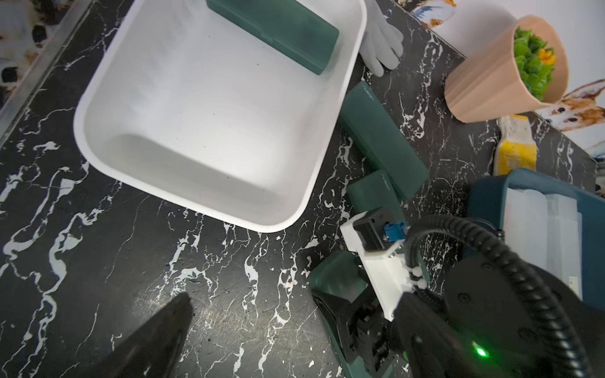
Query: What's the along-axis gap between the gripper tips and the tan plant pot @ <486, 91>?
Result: 30.9 centimeters.
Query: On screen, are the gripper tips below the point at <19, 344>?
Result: Nope.
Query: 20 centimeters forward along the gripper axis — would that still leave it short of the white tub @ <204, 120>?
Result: Yep.
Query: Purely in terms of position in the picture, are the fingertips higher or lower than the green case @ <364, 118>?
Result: Lower.
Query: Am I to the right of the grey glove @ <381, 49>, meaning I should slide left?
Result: Nope.
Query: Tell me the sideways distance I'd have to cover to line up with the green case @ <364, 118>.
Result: 11.1 centimeters to the right.
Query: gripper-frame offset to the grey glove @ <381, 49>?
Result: 15.1 centimeters to the right, then 11.9 centimeters up, then 36.9 centimeters forward.
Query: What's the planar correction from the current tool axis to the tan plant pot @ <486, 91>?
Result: 31.3 centimeters to the right, then 6.0 centimeters up.
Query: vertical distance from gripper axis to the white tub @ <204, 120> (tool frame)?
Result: 3.0 centimeters up.
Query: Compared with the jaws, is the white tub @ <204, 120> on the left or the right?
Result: Left.
